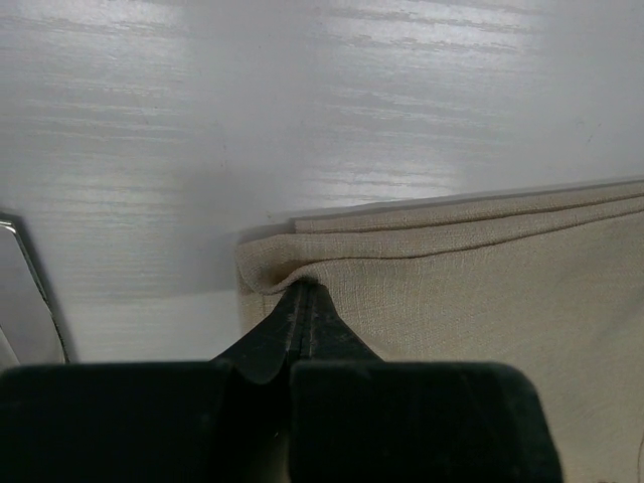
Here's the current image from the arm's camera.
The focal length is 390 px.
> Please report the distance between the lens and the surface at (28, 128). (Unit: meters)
Around 0.112 m.
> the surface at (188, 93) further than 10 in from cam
No.
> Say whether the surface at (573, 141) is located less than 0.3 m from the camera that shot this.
Yes.
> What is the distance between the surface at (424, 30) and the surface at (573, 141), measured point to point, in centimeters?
Around 7.7 cm.
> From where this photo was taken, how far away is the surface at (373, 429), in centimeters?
Around 3.1 cm.
